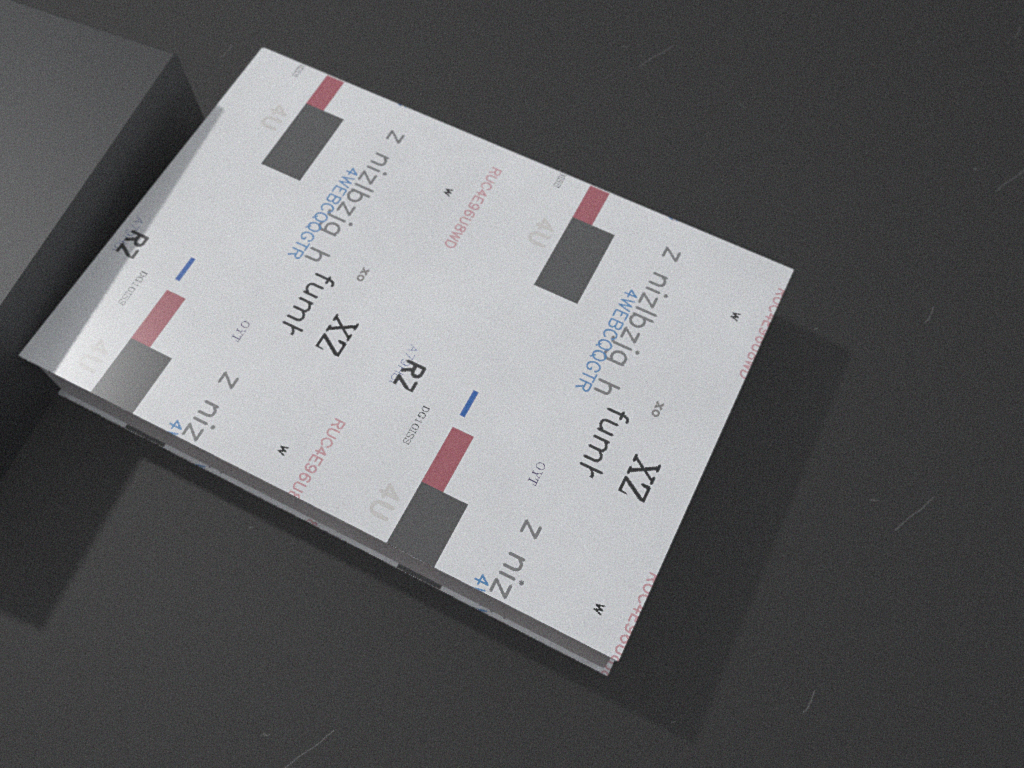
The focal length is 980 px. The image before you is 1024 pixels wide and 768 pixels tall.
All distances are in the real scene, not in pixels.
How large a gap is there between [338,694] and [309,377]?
101mm

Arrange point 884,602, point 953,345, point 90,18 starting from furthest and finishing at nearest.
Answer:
point 90,18 > point 953,345 > point 884,602

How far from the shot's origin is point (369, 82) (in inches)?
16.17

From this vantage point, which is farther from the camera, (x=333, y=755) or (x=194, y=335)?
(x=194, y=335)

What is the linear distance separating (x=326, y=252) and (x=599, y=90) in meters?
0.145

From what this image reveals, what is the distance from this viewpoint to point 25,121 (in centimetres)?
33.6

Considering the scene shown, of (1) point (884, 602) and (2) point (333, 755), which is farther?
(1) point (884, 602)

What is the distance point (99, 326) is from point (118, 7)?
0.586 feet

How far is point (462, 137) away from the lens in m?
0.360

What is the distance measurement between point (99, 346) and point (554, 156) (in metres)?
0.187

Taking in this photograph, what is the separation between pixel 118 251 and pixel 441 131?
0.122 meters

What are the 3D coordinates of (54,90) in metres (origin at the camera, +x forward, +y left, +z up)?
(0.342, 0.159, 0.102)

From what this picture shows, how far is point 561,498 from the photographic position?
0.304 metres

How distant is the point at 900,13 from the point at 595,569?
294 millimetres

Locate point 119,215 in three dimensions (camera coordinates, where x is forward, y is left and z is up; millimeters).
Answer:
(350, 140, 60)

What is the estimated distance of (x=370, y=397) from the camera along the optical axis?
0.317 meters

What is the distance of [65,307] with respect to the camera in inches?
12.97

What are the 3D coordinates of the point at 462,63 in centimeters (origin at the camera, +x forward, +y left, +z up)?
(41.5, 2.1, 13.6)

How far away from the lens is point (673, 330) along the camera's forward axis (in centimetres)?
32.8

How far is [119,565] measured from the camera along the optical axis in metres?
0.327

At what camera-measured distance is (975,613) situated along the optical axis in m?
0.323

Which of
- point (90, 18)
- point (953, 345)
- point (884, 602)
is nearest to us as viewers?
point (884, 602)
